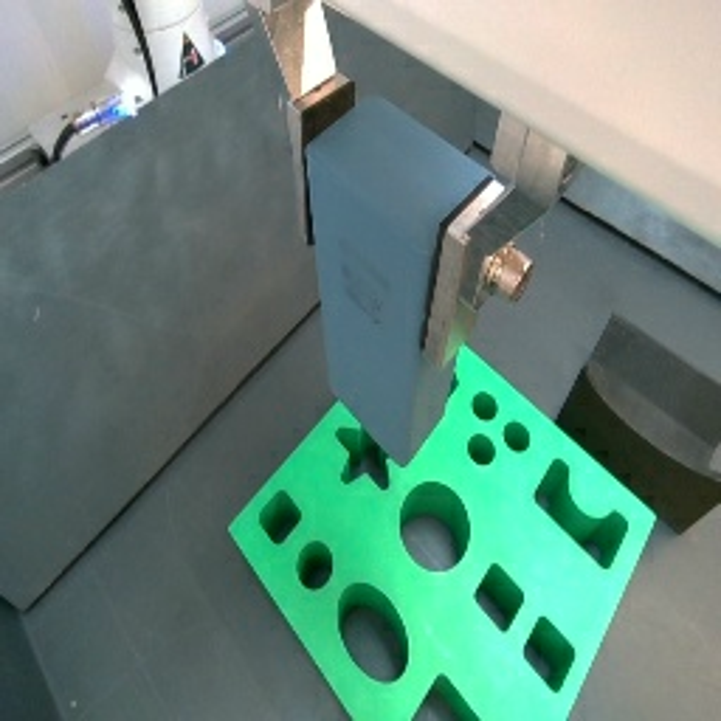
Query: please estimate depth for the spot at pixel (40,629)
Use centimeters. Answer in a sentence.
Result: The depth of the spot at pixel (40,629) is 35.0 cm.
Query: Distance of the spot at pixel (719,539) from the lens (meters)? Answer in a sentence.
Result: The distance between the lens and the spot at pixel (719,539) is 0.366 m.
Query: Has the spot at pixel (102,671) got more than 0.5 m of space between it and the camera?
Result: Nope.
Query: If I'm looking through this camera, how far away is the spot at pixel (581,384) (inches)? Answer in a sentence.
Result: In camera coordinates, the spot at pixel (581,384) has a depth of 14.5 in.
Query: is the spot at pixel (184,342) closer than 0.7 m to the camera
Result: Yep.
